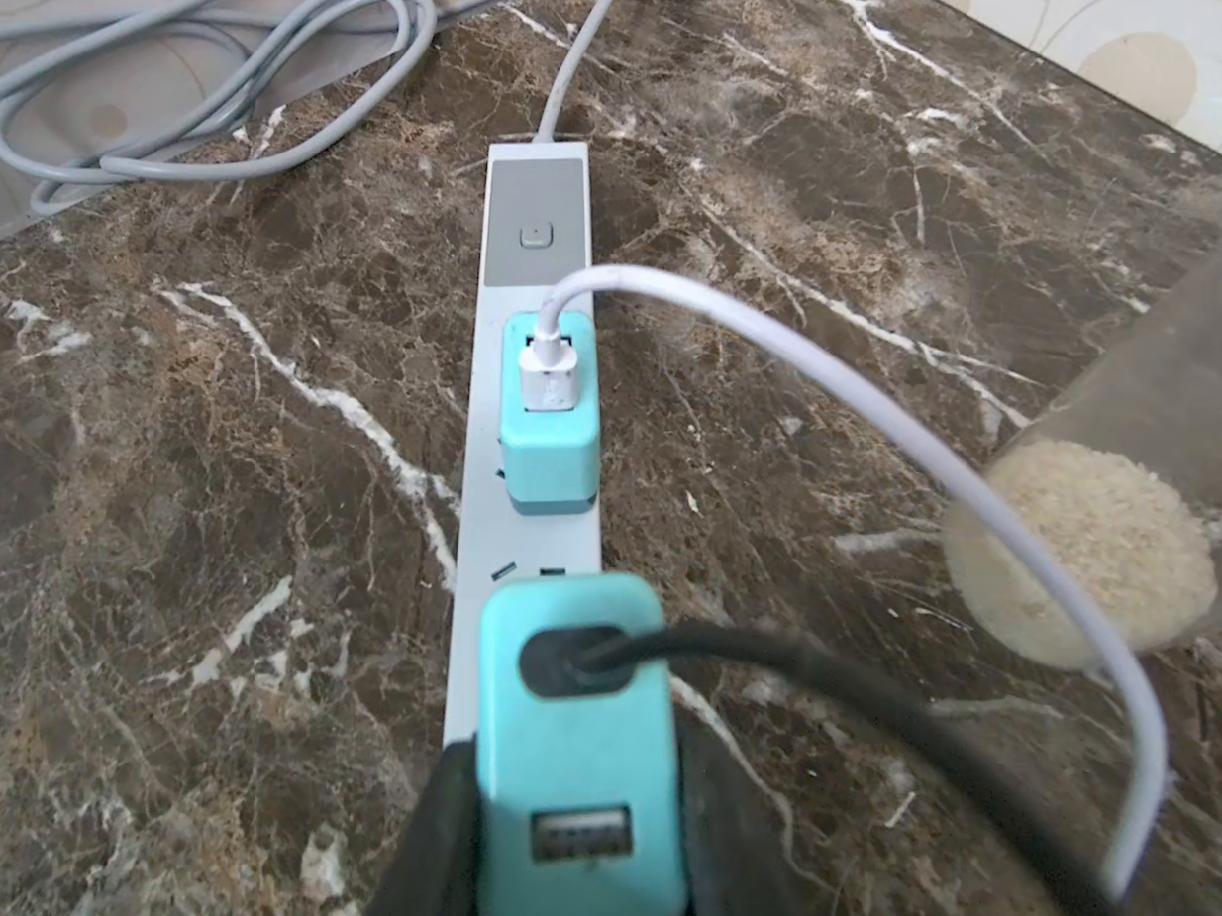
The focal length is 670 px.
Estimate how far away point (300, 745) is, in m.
0.20
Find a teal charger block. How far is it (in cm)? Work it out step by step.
Position in the image: (581, 754)
Opposite edges: (478, 765), (677, 756)
Size in the image = √((677 - 478)² + (765 - 756)²) = 199 px
Actual size ≈ 2.5 cm
Distance = focal length × actual size / size in the image = 670 × 2.5 / 199 = 8.4 cm
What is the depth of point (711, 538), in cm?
23.2
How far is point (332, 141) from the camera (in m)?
0.33
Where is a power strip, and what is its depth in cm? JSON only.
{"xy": [536, 242], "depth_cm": 25.6}
